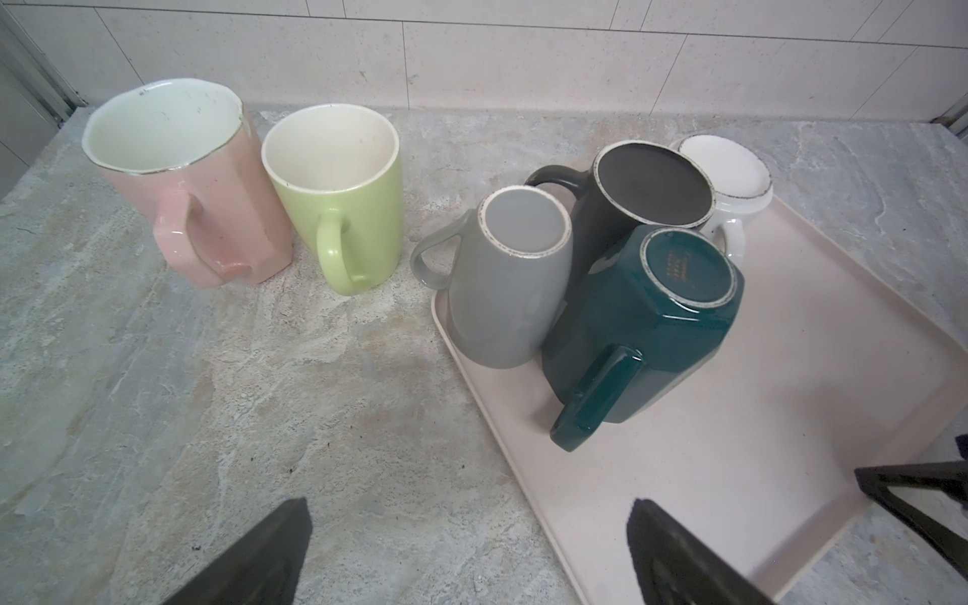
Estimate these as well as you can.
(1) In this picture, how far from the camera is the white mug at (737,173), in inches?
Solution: 9.9 inches
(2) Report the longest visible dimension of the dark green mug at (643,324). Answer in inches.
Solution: 5.0 inches
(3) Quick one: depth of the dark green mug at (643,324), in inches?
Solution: 6.4 inches
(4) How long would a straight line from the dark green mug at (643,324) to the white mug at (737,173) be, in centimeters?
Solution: 18.1 centimeters
